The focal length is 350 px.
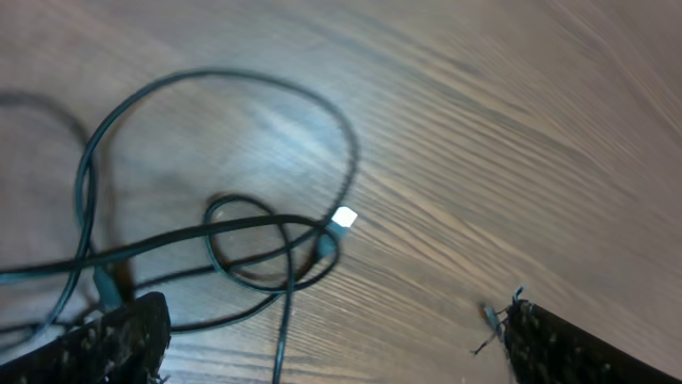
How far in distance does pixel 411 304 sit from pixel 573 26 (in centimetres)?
30.8

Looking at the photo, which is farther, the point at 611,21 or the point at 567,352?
the point at 611,21

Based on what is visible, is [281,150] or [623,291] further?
[623,291]

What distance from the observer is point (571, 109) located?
343mm

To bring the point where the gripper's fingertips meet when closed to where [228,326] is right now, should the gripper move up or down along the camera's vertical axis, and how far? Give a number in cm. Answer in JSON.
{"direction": "down", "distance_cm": 6.9}

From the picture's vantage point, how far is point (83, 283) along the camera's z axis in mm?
230

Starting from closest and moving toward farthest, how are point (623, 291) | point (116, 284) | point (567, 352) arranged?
point (567, 352)
point (116, 284)
point (623, 291)

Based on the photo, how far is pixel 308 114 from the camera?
0.862ft

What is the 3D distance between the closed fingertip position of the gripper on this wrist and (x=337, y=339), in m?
0.22

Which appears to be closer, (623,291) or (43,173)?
(43,173)

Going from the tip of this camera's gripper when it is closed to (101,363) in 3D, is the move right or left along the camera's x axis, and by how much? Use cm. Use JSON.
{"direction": "left", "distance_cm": 4.8}

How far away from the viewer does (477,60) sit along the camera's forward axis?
0.994 feet

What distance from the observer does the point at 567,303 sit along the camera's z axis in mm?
375

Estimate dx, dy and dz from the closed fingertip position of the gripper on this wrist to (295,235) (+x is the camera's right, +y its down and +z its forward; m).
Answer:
(-0.035, 0.000, 0.176)

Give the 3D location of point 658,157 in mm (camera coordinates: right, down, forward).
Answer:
(361, -40, 392)

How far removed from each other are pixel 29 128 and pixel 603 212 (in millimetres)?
510

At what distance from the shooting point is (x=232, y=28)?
0.24m

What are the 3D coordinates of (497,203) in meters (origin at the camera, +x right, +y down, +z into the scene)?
(0.147, 0.010, 0.328)

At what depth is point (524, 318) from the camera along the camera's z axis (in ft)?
0.29

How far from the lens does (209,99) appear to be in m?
0.24

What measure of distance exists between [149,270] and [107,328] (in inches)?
7.62

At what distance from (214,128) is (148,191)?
2.44 inches

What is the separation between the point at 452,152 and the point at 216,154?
0.644 feet

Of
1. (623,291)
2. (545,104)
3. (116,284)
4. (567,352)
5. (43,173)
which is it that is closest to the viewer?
(567,352)

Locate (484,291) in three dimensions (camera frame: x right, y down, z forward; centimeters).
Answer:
(13.9, 9.7, 33.7)

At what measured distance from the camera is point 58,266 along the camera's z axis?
0.737 ft

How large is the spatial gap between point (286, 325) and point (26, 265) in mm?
178
